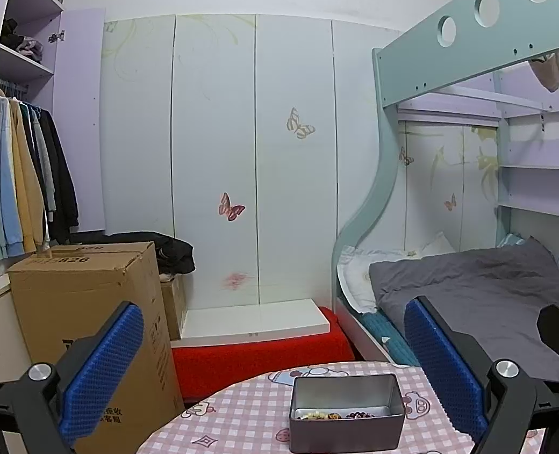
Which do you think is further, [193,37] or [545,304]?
[193,37]

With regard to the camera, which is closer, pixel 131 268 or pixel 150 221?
pixel 131 268

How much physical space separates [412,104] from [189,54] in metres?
1.150

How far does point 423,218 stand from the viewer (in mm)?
1702

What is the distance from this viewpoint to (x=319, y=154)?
156.1 centimetres

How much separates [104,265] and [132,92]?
939 mm

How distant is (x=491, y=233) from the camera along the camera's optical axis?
1.797m

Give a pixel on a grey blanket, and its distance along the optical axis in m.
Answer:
(487, 290), 1.197 m

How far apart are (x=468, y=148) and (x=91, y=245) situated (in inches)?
77.20

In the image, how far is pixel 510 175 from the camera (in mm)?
1691

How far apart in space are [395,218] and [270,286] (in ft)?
2.415

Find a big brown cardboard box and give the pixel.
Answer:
(57, 302)

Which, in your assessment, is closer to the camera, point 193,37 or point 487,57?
point 487,57

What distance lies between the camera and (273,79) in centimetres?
146.7

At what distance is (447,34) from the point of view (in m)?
1.211

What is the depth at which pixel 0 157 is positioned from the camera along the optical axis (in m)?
0.813

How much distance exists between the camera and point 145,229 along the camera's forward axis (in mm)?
1484

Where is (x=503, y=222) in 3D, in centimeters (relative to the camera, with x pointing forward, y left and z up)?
(177.3, -142.5, 1.0)

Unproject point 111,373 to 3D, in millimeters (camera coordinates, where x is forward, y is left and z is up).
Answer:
(88, 52, -47)
